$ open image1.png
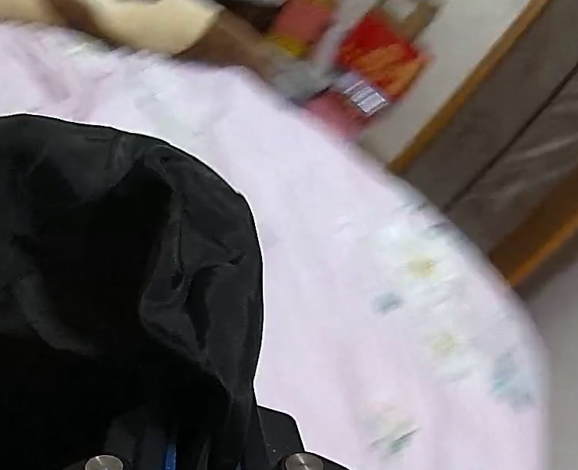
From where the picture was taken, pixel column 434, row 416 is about 0.51 m away.
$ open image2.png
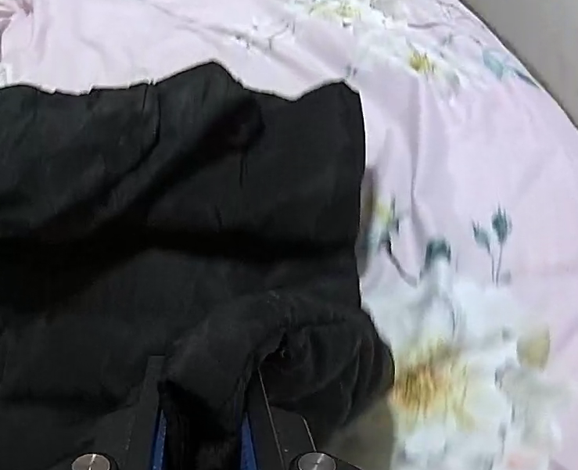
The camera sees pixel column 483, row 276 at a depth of 0.34 m.
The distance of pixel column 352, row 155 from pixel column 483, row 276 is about 0.13 m.
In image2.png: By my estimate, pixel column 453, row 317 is 0.31 m from the camera.
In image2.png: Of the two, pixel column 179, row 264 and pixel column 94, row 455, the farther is pixel column 179, row 264.
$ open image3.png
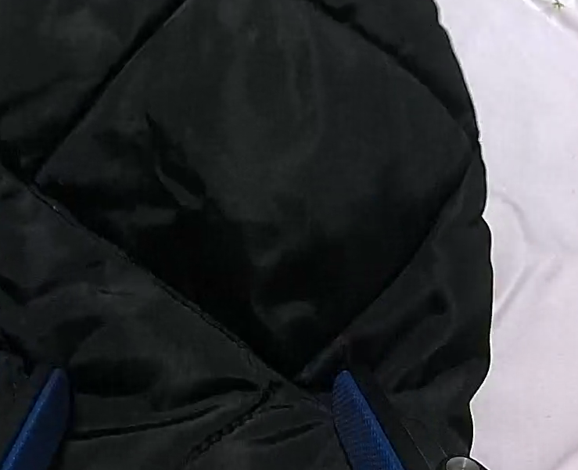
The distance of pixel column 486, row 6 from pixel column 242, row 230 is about 0.28 m.
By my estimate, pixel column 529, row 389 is 0.14 m from the camera.
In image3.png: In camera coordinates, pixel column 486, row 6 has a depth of 0.29 m.
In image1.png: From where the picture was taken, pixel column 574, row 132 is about 2.25 m away.
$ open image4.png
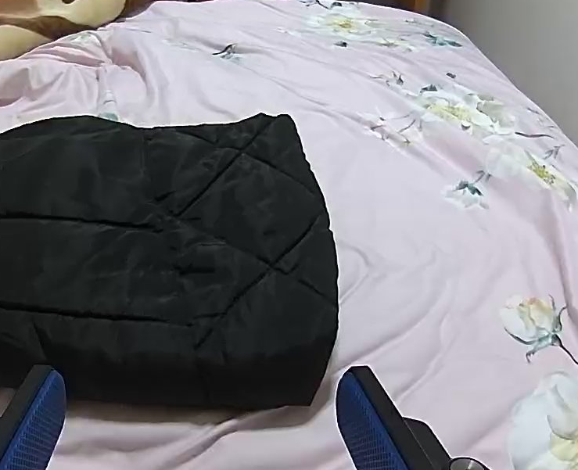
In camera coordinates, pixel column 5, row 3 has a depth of 0.90 m.
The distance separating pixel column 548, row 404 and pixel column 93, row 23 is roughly 1.18 m.
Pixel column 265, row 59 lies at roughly 0.85 m from the camera.
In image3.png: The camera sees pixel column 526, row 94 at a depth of 0.23 m.
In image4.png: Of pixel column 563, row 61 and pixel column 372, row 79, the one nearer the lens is pixel column 372, row 79.
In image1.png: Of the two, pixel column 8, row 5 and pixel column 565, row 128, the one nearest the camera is pixel column 8, row 5.
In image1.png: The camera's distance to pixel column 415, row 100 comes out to 2.26 m.
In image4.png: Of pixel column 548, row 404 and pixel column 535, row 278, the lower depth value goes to pixel column 548, row 404.
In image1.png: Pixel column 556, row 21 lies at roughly 2.05 m from the camera.
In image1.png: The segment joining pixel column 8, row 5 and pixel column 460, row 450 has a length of 0.83 m.
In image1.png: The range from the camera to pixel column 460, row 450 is 0.49 m.
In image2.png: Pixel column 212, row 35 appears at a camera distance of 0.62 m.
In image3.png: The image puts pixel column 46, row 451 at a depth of 0.08 m.
